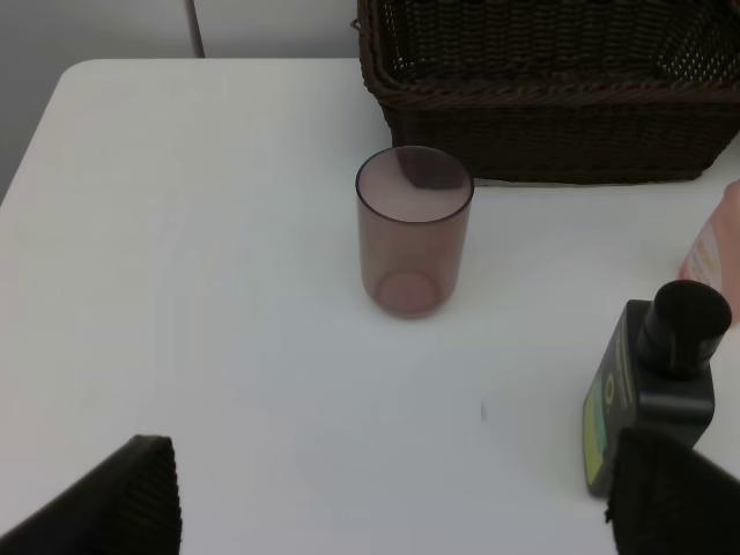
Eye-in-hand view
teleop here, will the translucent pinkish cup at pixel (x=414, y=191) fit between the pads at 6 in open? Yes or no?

Yes

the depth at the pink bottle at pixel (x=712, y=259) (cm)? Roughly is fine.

That's 44 cm.

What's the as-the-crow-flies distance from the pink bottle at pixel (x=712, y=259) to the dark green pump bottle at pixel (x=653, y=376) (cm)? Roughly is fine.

Estimated: 16 cm.

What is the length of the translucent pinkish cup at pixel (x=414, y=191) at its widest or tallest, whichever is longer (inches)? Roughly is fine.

It measures roughly 4 in.

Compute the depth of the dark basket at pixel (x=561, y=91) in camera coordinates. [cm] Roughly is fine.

Somewhere near 46 cm.

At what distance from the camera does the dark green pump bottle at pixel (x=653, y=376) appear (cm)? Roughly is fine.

Somewhere near 31 cm.

